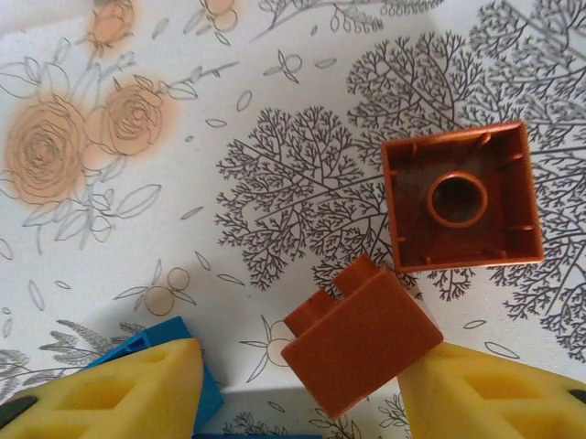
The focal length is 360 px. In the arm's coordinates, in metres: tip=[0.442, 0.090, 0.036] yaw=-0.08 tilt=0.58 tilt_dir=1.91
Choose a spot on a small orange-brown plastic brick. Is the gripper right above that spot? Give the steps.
Small orange-brown plastic brick: at (354, 343)
Going straight down, the gripper lands at: (300, 355)
Gap right in the image ≈ 0.015 m
Gap up in the image ≈ 0.007 m
Image right, in the arm's axes = (cos(yaw), sin(yaw)) = (cos(-0.08), sin(-0.08)) = (0.997, -0.080)
Image up, in the arm's axes = (-sin(yaw), cos(yaw)) = (0.080, 0.997)
Move = gap right * image right + gap up * image up = 0.015 * (0.997, -0.080) + 0.007 * (0.080, 0.997) = (0.016, 0.006) m
Goal = tip + move = (0.442, 0.090) + (0.016, 0.006) = (0.458, 0.096) m
Length of the move = sqrt(0.016^2 + 0.006^2) = 0.017 m
Lined up (within 0.02 m)? 0.017 < 0.02, so yes
